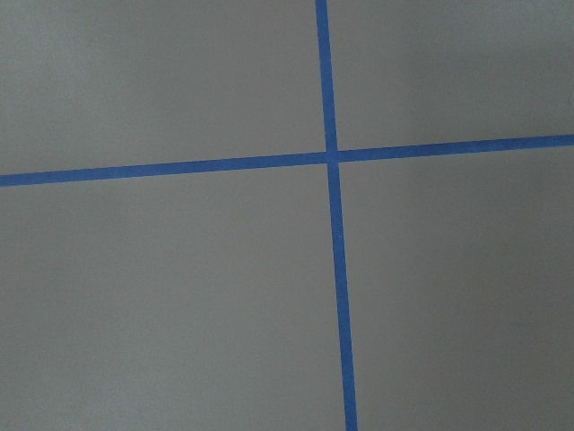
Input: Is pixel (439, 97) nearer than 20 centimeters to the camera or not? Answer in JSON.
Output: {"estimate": false}
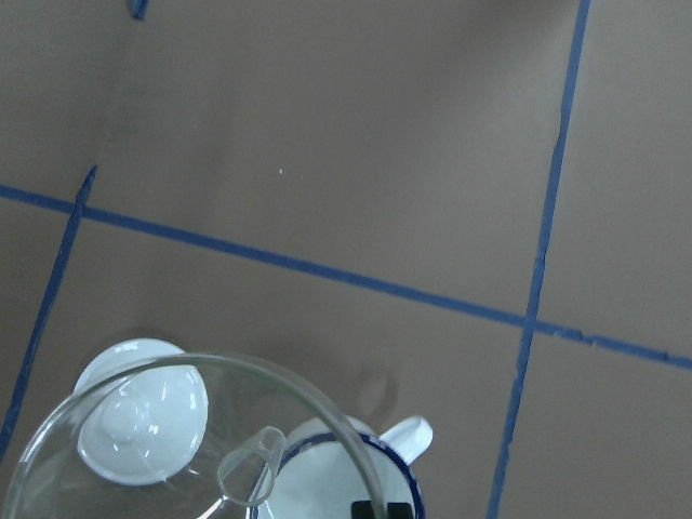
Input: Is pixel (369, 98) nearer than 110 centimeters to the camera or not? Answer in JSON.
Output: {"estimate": true}
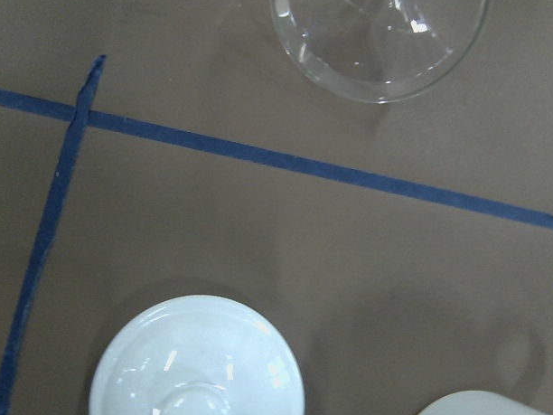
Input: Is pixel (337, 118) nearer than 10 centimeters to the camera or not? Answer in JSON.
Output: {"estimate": false}
